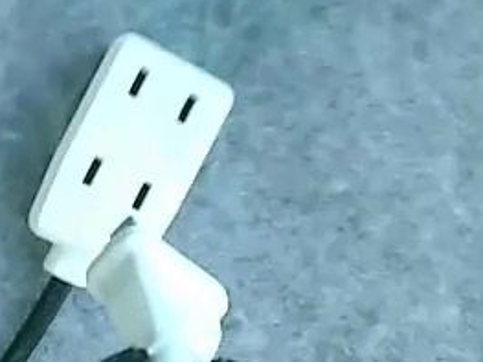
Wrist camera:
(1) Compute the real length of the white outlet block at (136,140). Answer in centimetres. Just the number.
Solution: 5.5
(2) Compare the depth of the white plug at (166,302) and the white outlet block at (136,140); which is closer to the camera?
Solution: white plug
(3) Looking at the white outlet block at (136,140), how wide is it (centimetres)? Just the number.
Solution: 2.9
